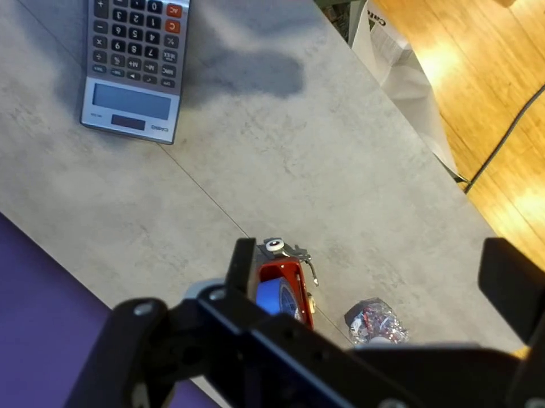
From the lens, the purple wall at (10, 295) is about 20.7 in away.
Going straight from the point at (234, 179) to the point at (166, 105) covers 4.3 in.
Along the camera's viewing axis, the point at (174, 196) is 19.7 in out.
